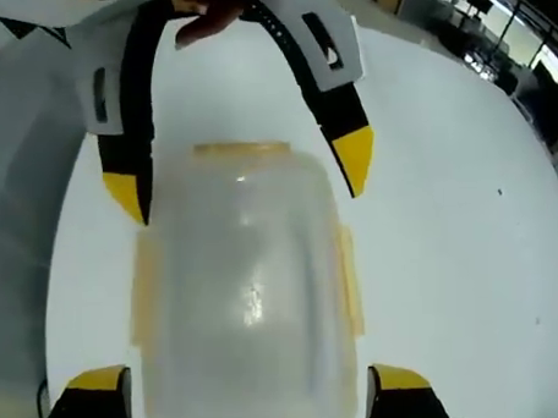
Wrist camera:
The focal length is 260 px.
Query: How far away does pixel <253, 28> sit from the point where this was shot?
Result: ~41.9 cm
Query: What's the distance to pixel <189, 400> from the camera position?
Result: ~14.3 cm
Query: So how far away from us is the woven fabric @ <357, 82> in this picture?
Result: The camera can't see the woven fabric from here.
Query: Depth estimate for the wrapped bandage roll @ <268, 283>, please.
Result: There isn't a wrapped bandage roll in this view.
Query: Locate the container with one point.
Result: <245, 301>
